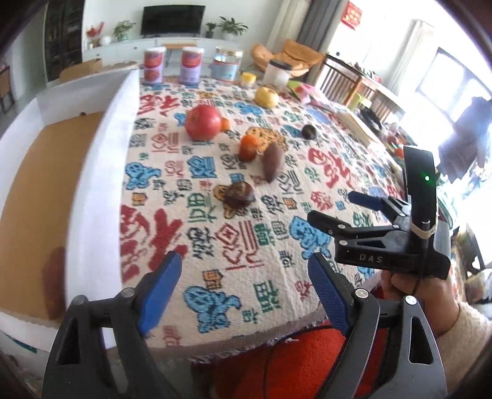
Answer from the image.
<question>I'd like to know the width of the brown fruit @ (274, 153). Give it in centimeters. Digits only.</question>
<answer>3.5</answer>
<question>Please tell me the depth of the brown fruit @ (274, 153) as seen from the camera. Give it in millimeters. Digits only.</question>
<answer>306</answer>
